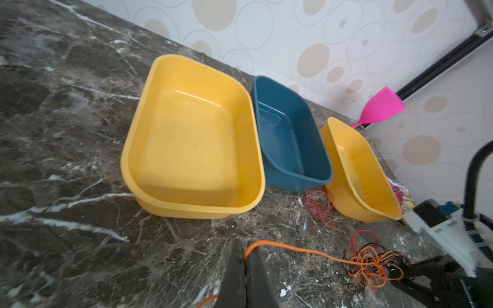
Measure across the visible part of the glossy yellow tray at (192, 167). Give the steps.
True size: about 16.4 cm
Opposite edges: (132, 123), (263, 166)
Size in pixels = sqrt((263 - 132)^2 + (166 - 123)^2) = 138 px
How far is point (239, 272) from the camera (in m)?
0.07
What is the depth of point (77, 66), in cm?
26.4
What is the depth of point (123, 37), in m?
0.34
